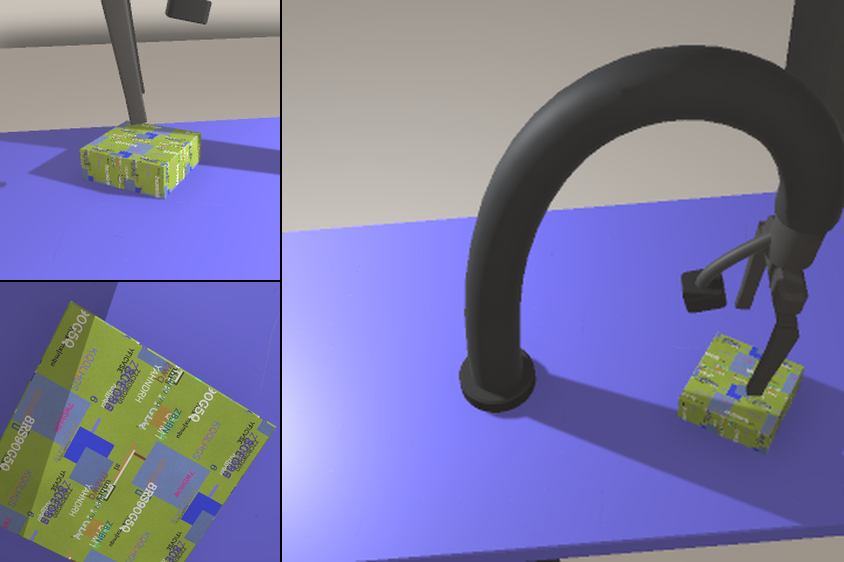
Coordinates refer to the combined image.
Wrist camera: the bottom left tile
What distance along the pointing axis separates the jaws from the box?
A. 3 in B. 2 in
B.
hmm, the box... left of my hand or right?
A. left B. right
A.
